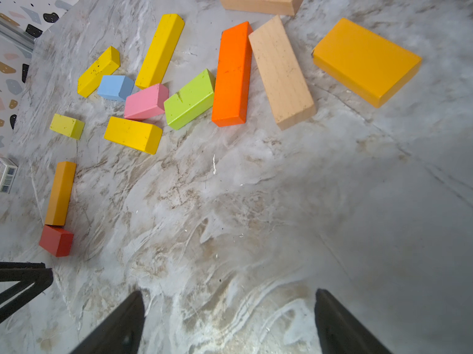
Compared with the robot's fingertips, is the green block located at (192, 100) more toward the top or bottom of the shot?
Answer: top
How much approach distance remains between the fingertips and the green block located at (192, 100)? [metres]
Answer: roughly 0.155 metres
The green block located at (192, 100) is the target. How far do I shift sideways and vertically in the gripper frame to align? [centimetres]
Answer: left: 3.9 centimetres, up: 6.5 centimetres
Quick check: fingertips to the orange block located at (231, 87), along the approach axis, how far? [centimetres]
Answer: roughly 13.8 centimetres
